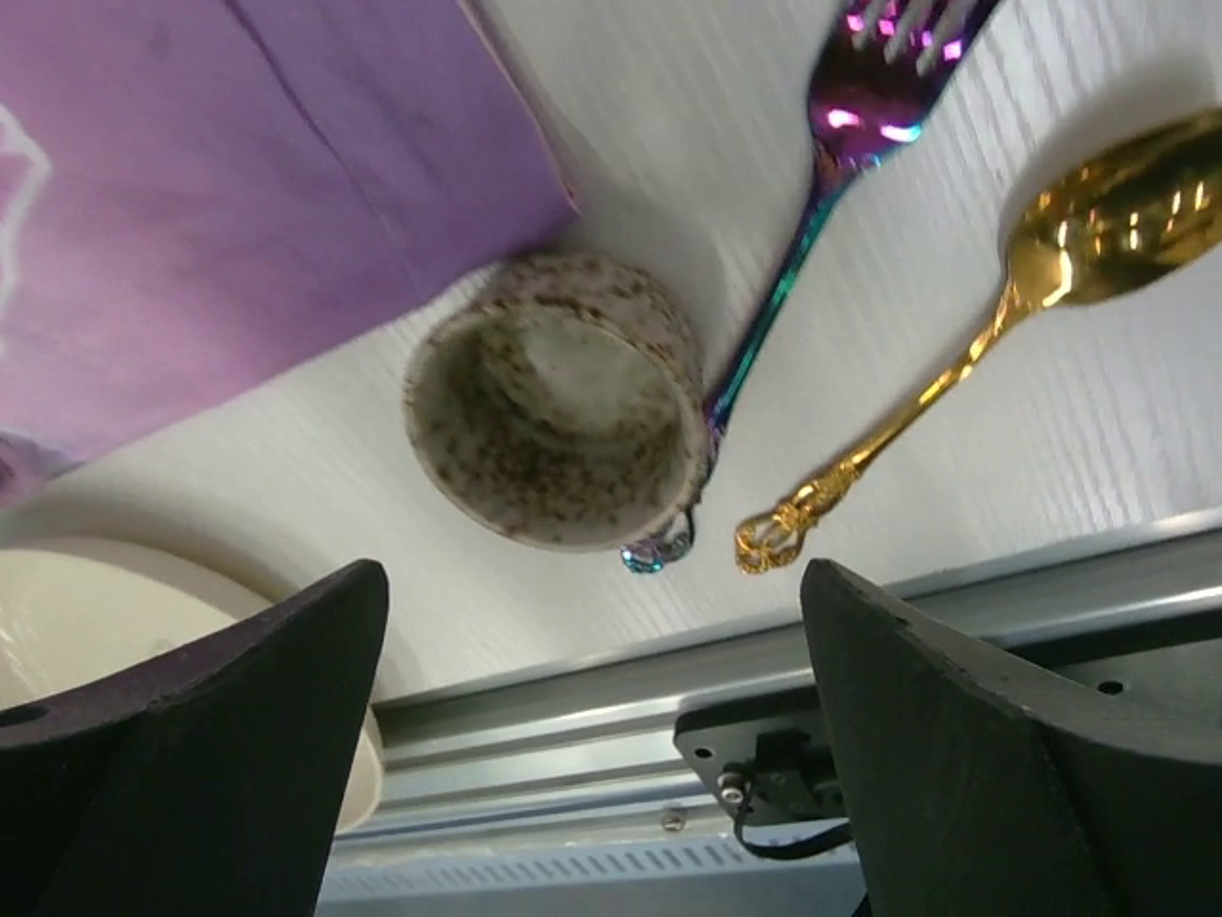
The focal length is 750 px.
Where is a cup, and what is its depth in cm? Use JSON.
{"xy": [556, 404], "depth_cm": 21.1}
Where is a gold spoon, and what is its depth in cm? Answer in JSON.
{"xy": [1032, 287], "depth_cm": 16.7}
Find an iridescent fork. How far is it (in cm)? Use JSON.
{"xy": [841, 134], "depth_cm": 15.8}
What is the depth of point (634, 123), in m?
0.17
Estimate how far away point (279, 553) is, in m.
0.28
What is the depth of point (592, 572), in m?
0.26
